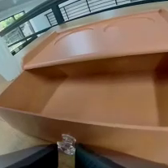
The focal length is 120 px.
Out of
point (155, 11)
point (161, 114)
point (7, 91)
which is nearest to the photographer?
point (161, 114)

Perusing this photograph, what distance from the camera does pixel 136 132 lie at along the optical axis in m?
0.096

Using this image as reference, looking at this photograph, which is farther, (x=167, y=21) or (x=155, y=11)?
(x=155, y=11)

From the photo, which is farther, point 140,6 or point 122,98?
point 140,6

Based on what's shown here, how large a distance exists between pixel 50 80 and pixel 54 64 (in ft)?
0.252

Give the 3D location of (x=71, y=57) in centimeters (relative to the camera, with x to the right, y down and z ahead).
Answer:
(-1.6, -3.4, 15.9)

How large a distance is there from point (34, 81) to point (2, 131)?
0.411 feet

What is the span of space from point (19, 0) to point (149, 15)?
6450 millimetres

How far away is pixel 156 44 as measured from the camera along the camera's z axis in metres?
0.125

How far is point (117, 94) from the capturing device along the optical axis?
180 millimetres

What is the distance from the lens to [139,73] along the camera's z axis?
19.2cm

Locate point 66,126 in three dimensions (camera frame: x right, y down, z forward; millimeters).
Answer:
(-16, 40, 113)

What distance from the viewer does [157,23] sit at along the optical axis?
0.163 meters

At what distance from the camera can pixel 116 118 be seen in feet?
0.504

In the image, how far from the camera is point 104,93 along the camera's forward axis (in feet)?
0.623

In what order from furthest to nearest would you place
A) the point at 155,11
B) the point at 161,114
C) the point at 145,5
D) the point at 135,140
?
the point at 145,5 > the point at 155,11 > the point at 161,114 > the point at 135,140

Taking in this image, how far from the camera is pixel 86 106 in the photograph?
183mm

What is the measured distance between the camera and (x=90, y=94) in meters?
0.197

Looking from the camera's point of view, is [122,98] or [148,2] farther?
[148,2]

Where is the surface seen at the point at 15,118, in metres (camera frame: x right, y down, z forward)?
(-0.081, 0.043, 0.130)

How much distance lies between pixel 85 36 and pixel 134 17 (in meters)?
0.096

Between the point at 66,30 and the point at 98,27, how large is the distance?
0.288ft

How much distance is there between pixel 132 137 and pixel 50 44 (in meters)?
0.223
